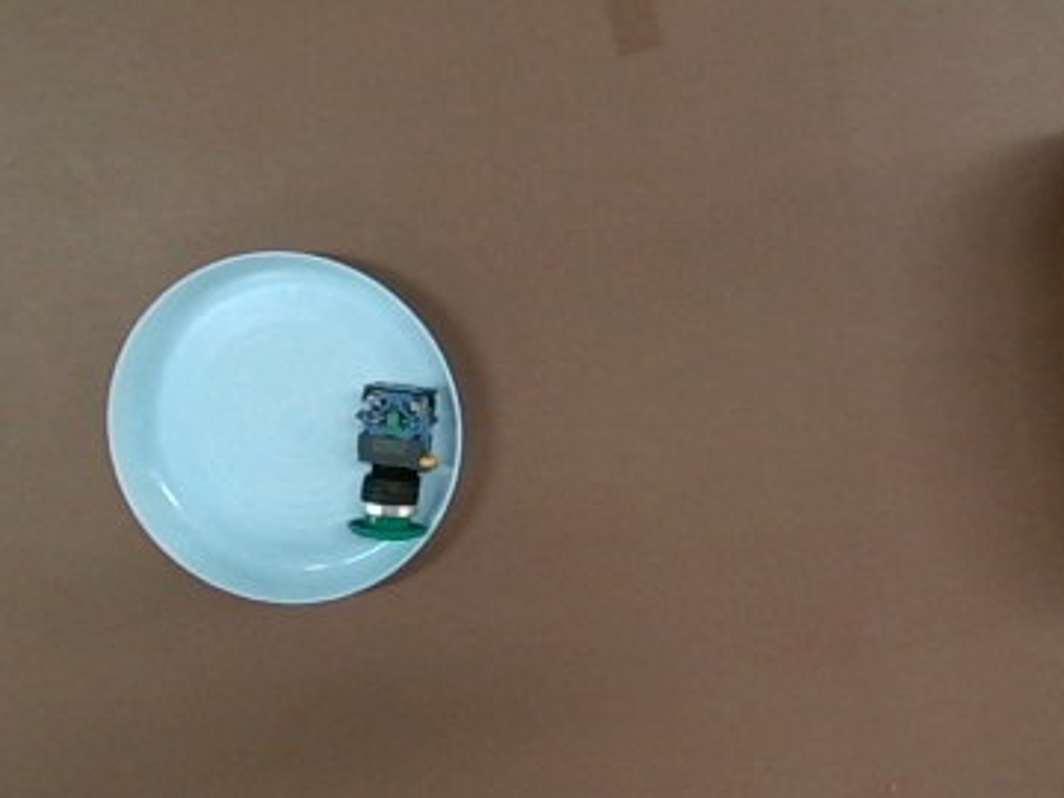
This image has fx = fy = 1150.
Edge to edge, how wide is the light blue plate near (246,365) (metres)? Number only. 0.181
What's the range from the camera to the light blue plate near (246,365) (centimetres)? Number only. 59.8
